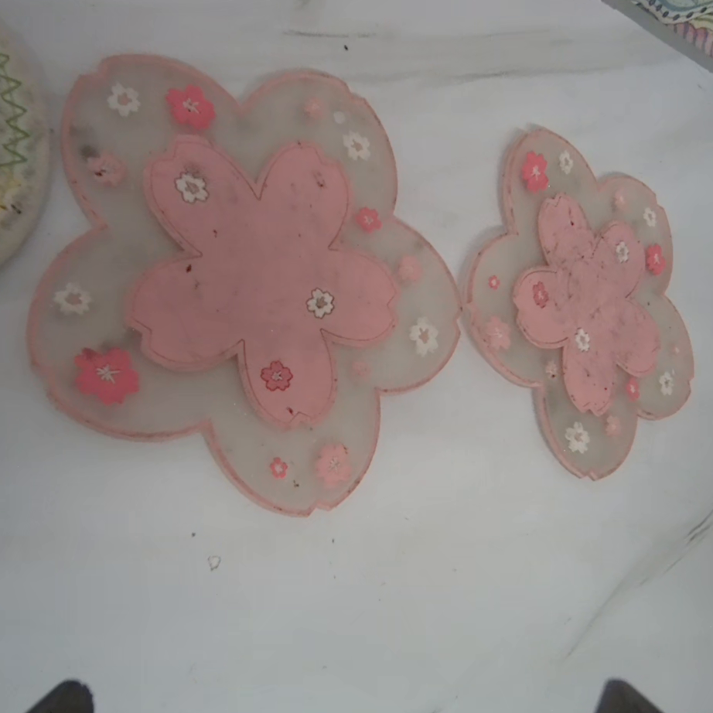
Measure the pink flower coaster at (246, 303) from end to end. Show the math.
Actual size ≈ 14.5 cm
Endpoints: (64, 251), (457, 320)
Size in the image = sqrt((457 - 64)^2 + (320 - 251)^2) = 399 px
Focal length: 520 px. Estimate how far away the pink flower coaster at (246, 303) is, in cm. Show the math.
Depth = focal length * actual size / size in the image = 520 * 14.5 / 399 = 18.9 cm
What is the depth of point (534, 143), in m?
0.246
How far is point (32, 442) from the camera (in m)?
0.152
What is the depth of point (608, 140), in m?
0.276
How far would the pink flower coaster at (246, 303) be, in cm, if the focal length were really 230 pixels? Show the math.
Depth = focal length * actual size / size in the image = 230 * 14.5 / 399 = 8.4 cm
